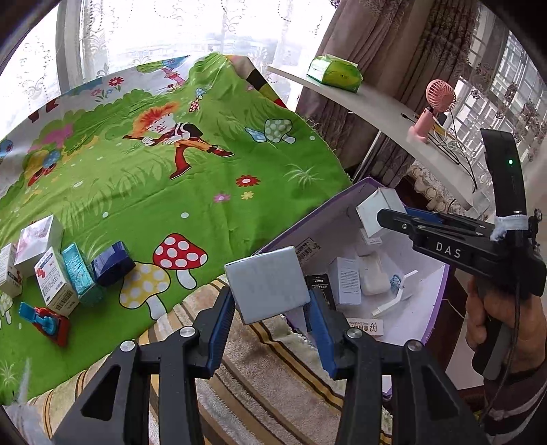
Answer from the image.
### In terms of distance to the camera, which is greater: the spot at (245, 132) or the spot at (155, 251)? Tell me briefly.
The spot at (245, 132) is the farther one.

### Depth-wise, the spot at (106, 165) or the spot at (421, 103): which comes first? Tell me briefly.
The spot at (106, 165) is closest.

### How far does the spot at (416, 148) lie from the point of view of this shot? Tell me briefly.
Approximately 336 mm.

